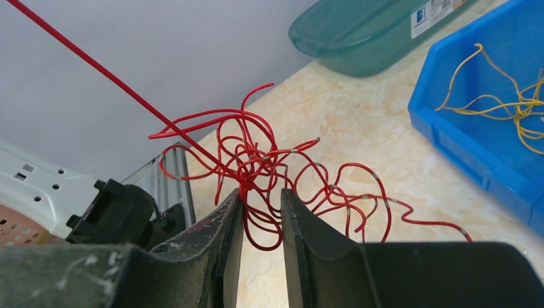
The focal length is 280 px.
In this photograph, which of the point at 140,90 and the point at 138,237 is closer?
the point at 138,237

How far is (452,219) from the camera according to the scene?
265mm

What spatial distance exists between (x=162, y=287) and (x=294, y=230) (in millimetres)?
54

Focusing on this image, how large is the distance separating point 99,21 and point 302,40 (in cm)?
36.1

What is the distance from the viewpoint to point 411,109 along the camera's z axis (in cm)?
30.5

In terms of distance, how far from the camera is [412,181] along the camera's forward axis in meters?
0.311

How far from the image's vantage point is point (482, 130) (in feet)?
0.994

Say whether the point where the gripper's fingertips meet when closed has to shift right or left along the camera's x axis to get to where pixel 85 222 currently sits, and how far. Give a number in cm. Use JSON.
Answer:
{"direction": "left", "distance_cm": 20.1}

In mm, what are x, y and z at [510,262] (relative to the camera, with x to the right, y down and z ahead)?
(28, 12, 32)

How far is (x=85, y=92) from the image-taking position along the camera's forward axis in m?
0.535

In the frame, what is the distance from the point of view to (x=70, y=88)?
523 mm

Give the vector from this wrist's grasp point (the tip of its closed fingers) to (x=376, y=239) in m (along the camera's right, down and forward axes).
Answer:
(0.113, 0.067, 0.139)

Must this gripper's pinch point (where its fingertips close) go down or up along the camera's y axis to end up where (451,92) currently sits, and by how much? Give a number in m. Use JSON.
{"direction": "up", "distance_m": 0.087}

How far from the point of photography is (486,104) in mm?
300

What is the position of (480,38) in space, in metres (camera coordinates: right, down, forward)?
(0.199, -0.112, 0.262)

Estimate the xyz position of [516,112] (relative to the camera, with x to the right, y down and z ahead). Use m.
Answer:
(0.262, -0.046, 0.293)

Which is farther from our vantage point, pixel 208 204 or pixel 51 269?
pixel 208 204

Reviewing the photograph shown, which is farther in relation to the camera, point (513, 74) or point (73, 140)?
point (73, 140)

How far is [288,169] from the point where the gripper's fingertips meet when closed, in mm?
273

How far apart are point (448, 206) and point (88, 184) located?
0.390m

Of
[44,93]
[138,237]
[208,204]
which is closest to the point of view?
[138,237]

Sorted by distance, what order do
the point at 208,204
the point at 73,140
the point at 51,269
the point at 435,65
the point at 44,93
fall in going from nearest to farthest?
the point at 51,269
the point at 435,65
the point at 208,204
the point at 44,93
the point at 73,140

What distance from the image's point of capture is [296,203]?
117 mm

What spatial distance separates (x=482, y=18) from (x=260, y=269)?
0.348 m

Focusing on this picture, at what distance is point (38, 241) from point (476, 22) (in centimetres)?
85.9

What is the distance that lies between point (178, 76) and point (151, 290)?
23.40 inches

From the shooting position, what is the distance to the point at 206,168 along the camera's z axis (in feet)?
1.743
